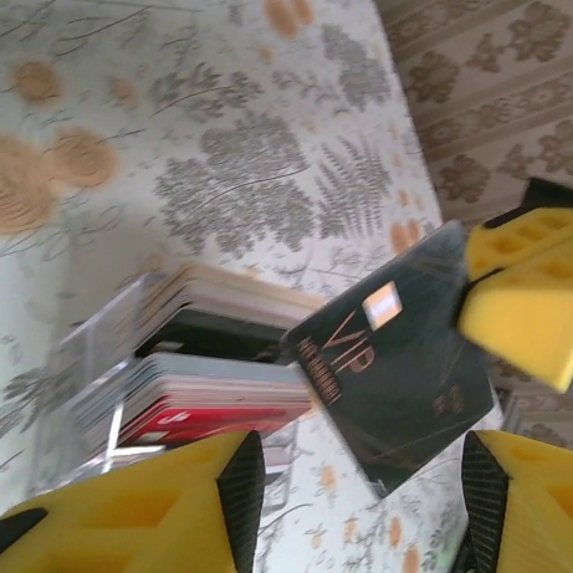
Q: What is the distance that the fingertips are from the black card at 383,380, in cm?
A: 4.3
Q: What is the distance that the fingertips are from the rack at 91,349, in cm?
A: 15.9
